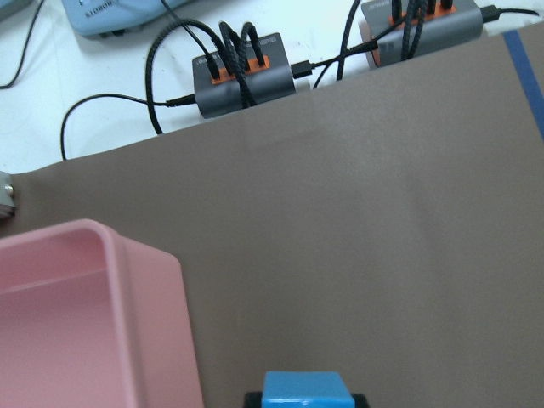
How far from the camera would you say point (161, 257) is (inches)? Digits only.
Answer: 9.3
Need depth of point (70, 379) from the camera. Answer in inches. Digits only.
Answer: 10.6
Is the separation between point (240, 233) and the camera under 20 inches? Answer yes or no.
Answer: Yes
